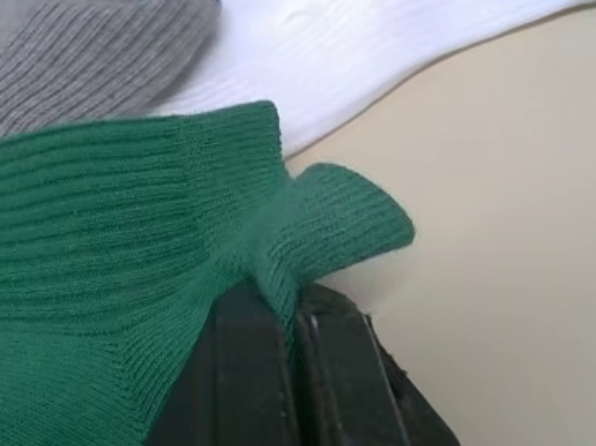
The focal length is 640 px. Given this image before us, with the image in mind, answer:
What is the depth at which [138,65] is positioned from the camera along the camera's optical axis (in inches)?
5.88

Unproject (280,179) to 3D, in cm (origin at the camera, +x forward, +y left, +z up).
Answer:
(12.5, 0.4, 0.8)

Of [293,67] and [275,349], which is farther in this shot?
[293,67]

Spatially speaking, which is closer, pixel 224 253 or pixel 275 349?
pixel 275 349

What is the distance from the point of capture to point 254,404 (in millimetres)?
63

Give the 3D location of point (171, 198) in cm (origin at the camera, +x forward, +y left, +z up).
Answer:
(11.5, 2.3, 0.4)

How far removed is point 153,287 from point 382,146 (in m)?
0.075

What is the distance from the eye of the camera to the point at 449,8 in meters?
0.186

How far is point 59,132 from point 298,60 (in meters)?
0.079

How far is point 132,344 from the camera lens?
102mm

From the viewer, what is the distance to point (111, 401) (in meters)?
0.091

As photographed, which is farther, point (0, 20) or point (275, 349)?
point (0, 20)

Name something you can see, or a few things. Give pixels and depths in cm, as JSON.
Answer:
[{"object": "grey socks", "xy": [21, 51], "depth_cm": 14.5}]

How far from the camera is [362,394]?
66 mm

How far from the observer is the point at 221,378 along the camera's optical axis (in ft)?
0.216

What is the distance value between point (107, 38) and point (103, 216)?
0.058 m

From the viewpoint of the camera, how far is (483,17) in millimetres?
188
